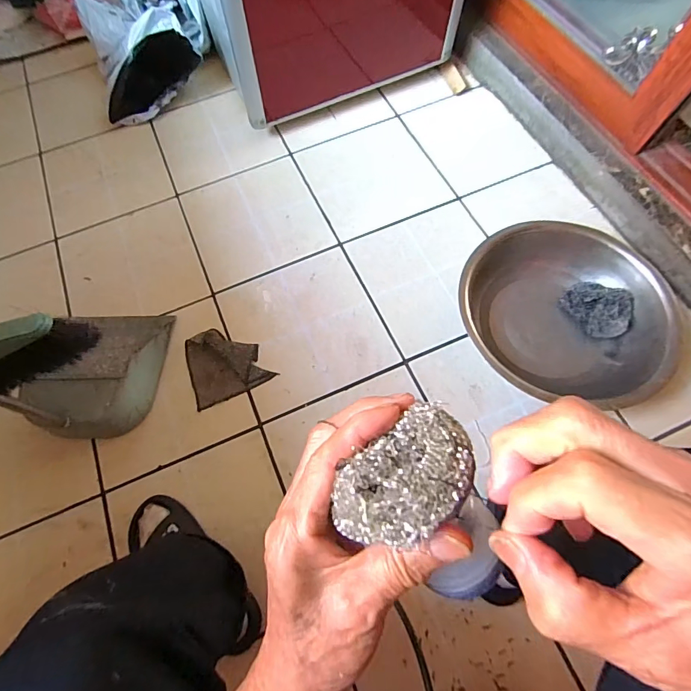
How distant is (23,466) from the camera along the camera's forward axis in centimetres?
76.5

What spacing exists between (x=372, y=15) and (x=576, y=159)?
0.698m

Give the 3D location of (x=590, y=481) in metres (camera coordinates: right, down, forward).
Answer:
(0.084, 0.047, 0.157)

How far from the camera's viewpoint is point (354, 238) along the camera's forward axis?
92.9 cm

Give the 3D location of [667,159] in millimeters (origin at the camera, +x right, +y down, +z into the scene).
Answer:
(655, -387, 902)

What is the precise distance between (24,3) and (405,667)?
6.048ft

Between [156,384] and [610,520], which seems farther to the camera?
[156,384]

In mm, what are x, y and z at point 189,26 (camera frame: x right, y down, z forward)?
(-423, -860, 1036)

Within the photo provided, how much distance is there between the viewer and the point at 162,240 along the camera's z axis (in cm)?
91.9

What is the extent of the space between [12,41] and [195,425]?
129.0 centimetres

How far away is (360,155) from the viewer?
100.9 cm

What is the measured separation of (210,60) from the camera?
3.552 feet

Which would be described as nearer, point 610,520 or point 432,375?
point 610,520

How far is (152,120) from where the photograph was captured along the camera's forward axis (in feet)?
3.392

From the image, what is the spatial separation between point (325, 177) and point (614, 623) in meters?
0.974

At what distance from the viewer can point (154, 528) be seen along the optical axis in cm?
68.5

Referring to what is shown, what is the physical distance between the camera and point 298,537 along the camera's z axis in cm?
20.3

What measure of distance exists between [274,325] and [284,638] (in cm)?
68.0

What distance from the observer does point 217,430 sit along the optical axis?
0.787 meters

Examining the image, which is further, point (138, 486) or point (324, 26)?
point (324, 26)

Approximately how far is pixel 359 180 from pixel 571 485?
0.939 m

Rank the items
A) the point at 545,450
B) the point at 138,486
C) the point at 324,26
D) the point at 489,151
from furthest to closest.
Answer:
1. the point at 324,26
2. the point at 489,151
3. the point at 138,486
4. the point at 545,450

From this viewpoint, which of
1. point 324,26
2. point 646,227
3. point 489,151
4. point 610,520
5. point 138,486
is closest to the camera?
point 610,520
